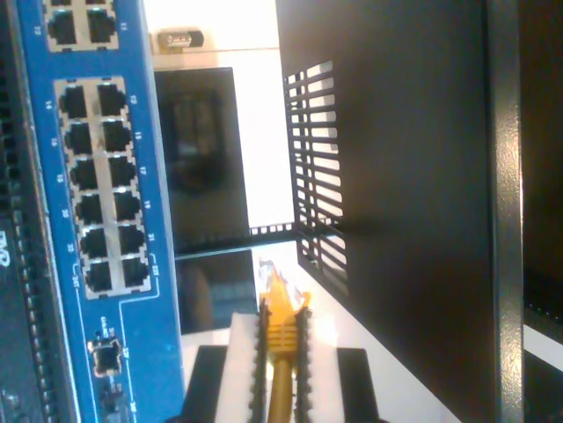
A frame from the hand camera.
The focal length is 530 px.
Query: Nearer to camera: the surface at (435,133), or the surface at (40,165)?
Result: the surface at (40,165)
Query: So how far away from us is the surface at (186,115) in this picture?
Result: about 0.93m
Query: depth from camera for the surface at (54,334)
Result: about 0.21m
